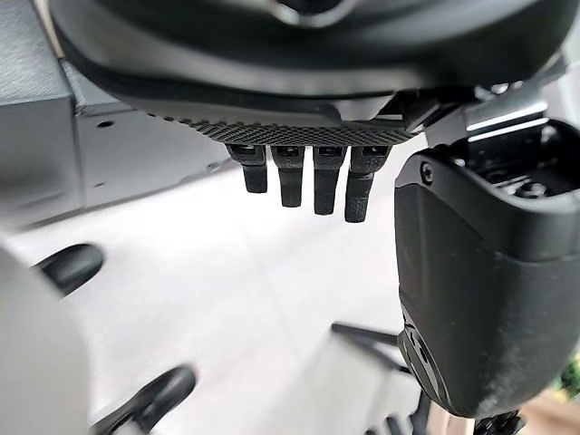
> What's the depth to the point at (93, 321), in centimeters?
46.1 centimeters from the camera.
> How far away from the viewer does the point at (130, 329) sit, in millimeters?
It's about 489 millimeters away.
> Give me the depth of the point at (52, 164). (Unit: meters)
Looks like 0.211 meters.
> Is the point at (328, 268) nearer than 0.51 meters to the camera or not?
No.
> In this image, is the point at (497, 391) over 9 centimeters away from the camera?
No.
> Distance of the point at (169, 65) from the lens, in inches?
That's 1.9 inches.
